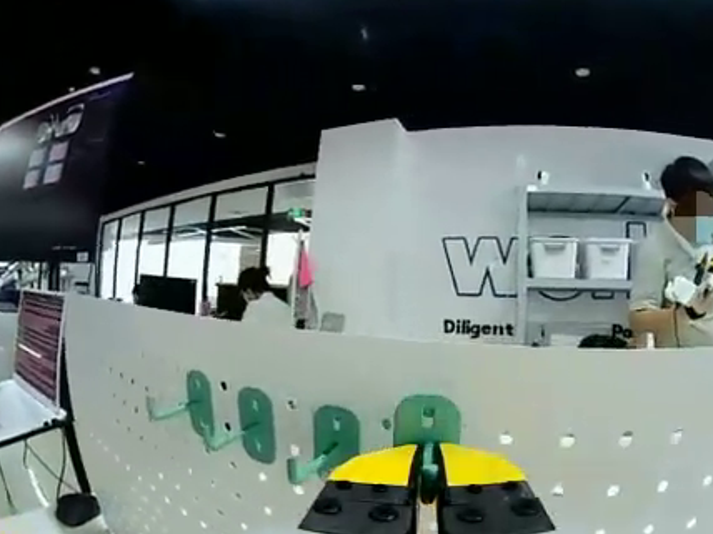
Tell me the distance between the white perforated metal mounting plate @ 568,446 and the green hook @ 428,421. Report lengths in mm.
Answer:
The Euclidean distance from the white perforated metal mounting plate @ 568,446 to the green hook @ 428,421 measures 60 millimeters.
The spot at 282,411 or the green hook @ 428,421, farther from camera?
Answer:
Given the spot at 282,411 and the green hook @ 428,421, the farther one from the lens is the spot at 282,411.
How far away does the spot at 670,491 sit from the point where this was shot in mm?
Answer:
Measured from the camera, the spot at 670,491 is 83 millimeters away.
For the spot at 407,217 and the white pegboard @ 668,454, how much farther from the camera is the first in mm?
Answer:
The distance from the camera to the spot at 407,217 exceeds that to the white pegboard @ 668,454 by 2667 millimeters.
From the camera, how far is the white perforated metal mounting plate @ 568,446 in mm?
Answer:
The z-distance from the camera to the white perforated metal mounting plate @ 568,446 is 109 millimeters.
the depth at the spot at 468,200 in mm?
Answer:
Relative to the camera, the spot at 468,200 sits at a depth of 2563 millimeters.
